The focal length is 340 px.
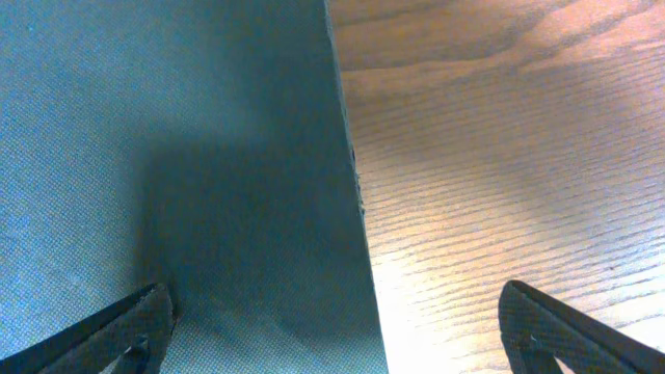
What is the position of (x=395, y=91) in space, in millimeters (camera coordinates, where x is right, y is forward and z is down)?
(39, 198, -55)

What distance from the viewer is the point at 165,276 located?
0.325ft

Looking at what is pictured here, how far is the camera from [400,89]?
19.8 centimetres

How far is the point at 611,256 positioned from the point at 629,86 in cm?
10.5

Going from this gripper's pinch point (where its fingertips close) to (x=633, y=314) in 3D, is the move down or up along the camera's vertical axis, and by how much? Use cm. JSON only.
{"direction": "down", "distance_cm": 4.4}

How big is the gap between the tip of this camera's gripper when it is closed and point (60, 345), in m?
0.06

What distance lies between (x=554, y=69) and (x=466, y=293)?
0.481 feet

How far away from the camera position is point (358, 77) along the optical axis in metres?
0.20

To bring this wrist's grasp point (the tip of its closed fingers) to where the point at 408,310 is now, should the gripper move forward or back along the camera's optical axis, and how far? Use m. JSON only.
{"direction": "forward", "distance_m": 0.101}

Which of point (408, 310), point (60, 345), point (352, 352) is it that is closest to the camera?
point (60, 345)

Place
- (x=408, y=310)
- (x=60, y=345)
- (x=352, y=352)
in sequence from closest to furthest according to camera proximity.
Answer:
(x=60, y=345) < (x=352, y=352) < (x=408, y=310)

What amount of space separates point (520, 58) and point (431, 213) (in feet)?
0.36

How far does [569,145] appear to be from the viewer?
20.4 cm

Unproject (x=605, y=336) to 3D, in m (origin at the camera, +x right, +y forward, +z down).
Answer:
(0.051, 0.062, 0.028)

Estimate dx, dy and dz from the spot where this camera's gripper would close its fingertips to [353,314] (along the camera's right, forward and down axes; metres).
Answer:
(0.008, 0.011, 0.005)

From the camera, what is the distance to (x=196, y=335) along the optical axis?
9.9 cm

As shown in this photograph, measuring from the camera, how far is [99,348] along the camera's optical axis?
70 mm

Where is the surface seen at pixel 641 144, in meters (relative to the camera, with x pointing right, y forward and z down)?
(0.194, 0.207, -0.025)

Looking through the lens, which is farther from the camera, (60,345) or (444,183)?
(444,183)

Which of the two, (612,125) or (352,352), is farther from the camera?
(612,125)

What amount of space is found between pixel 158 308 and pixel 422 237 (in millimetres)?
146

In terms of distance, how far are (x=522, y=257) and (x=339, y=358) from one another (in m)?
0.15

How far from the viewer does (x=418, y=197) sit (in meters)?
0.20

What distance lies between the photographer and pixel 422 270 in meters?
0.20

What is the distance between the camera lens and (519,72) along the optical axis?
20.3 centimetres

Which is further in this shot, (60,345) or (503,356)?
(503,356)

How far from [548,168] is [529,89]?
49mm
